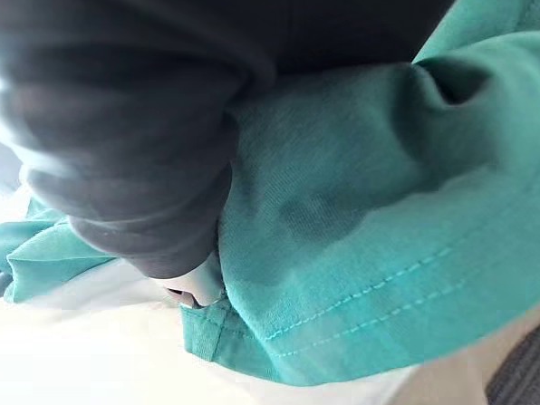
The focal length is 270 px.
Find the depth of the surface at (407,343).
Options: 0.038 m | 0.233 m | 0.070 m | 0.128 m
0.070 m
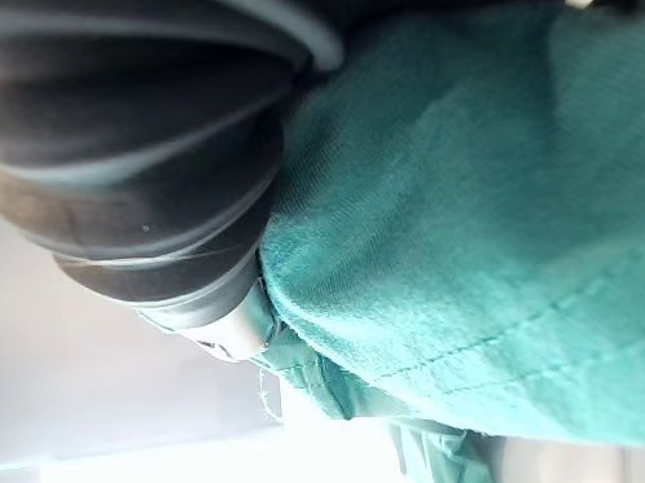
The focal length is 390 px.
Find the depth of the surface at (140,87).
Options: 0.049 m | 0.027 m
0.049 m
